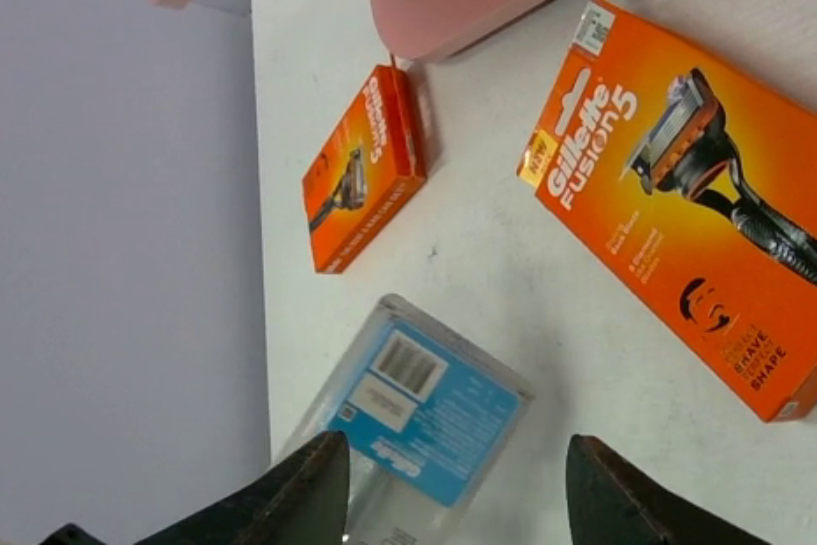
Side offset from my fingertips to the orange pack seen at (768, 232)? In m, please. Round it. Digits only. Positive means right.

0.12

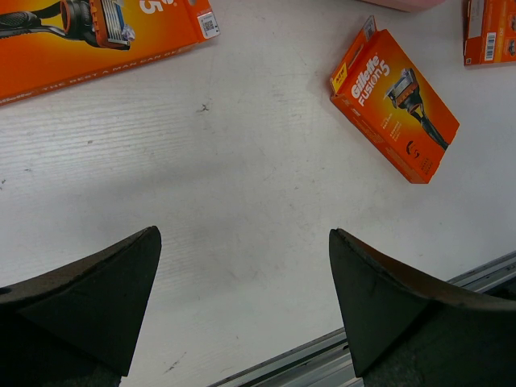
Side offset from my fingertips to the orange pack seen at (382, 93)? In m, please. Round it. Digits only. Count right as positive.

0.15

